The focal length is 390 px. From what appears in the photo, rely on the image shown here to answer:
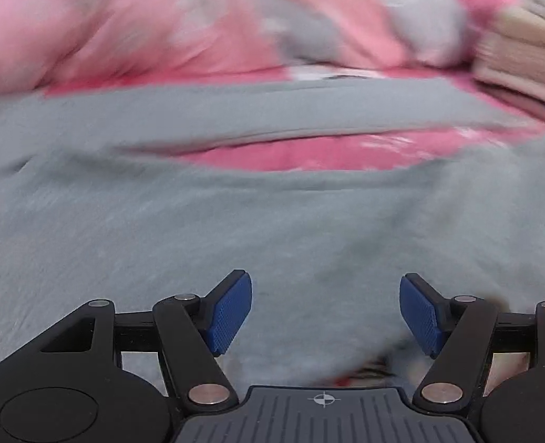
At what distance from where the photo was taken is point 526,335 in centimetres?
8.0

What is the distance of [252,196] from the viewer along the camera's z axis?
295 mm

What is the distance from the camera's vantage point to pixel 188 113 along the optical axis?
457 mm

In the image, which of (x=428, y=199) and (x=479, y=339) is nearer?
(x=479, y=339)

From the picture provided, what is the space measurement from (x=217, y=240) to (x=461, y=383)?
205mm

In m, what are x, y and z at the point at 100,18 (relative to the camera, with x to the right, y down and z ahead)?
(-0.268, -0.292, 0.493)

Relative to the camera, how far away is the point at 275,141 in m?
0.405

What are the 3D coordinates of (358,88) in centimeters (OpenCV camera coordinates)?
(13.5, -21.2, 59.4)

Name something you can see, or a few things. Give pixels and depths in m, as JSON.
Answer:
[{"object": "grey garment", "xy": [271, 220], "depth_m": 0.272}]

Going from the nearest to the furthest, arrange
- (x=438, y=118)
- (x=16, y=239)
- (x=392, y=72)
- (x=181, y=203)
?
1. (x=16, y=239)
2. (x=181, y=203)
3. (x=438, y=118)
4. (x=392, y=72)

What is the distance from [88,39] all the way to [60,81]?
78 mm

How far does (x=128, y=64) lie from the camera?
0.545m

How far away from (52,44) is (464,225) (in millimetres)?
574

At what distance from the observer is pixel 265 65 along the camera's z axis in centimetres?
63.9

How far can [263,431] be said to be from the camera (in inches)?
2.22

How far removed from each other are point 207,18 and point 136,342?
0.597 meters

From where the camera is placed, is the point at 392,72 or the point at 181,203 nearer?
the point at 181,203

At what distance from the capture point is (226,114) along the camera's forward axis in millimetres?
460
